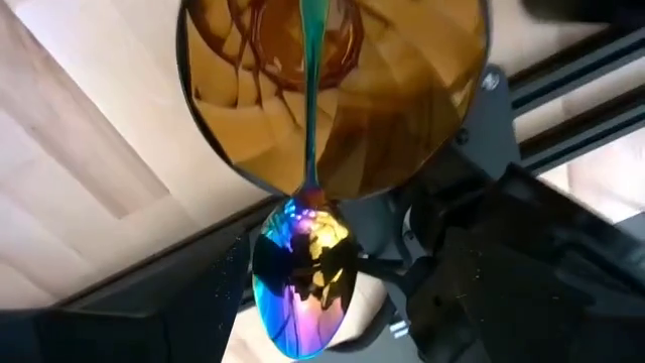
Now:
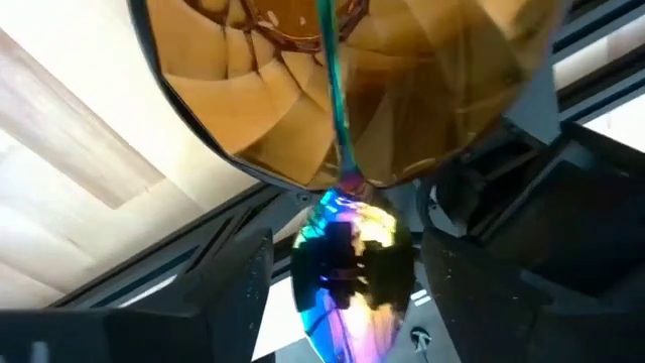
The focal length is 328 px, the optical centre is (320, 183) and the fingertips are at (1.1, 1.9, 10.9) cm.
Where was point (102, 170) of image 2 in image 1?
[113, 183]
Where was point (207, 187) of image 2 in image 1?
[205, 205]
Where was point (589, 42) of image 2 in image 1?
[544, 102]
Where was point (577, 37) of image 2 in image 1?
[534, 97]
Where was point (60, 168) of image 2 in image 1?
[77, 178]
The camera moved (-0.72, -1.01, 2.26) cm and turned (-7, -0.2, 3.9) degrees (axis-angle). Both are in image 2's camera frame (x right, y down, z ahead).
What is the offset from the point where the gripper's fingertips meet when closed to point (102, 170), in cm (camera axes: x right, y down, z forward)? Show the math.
Match in image 1: (113, 183)
Lens distortion: small
Without the rotation = (113, 183) rotated by (7, 0.2, -3.9) degrees = (113, 157)
Disparity in y = 157 - 170 = -13 px
Pixels from centre = 157 - 183 = -26 px
Depth = (focal length * move down - pixels from centre * move ahead) / disparity = (328 * (-1.01) - (-26) * 2.26) / (-13) = (-331.28 - (-58.76)) / (-13) = -272.52 / (-13) = 21.0 cm
Right of the camera = (x - centre x) * depth / focal length = (102 - 320) * 21.0 / 328 = -14.0 cm
Down from the camera = (y - centre y) * depth / focal length = (170 - 183) * 21.0 / 328 = -0.8 cm
From the fingertips = (right, down, depth) - fingertips = (-14.0, -0.8, 21.0) - (1.1, 1.9, 10.9) = (-15.1, -2.7, 10.1) cm
Between the fingers? no
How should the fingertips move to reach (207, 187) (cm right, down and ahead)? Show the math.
Match in image 1: (205, 205)
Lens distortion: small
Without the rotation = (205, 205) rotated by (7, 0.2, -3.9) degrees = (207, 173)
Disparity in y = 173 - 187 = -14 px
Pixels from centre = 173 - 183 = -10 px
Depth = (focal length * move down - pixels from centre * move ahead) / disparity = (328 * (-1.01) - (-10) * 2.26) / (-14) = (-331.28 - (-22.6)) / (-14) = -308.68 / (-14) = 22.0 cm
Right of the camera = (x - centre x) * depth / focal length = (207 - 320) * 22.0 / 328 = -7.6 cm
Down from the camera = (y - centre y) * depth / focal length = (187 - 183) * 22.0 / 328 = 0.3 cm
From the fingertips = (right, down, depth) - fingertips = (-7.6, 0.3, 22.0) - (1.1, 1.9, 10.9) = (-8.7, -1.6, 11.1) cm
Between the fingers? no
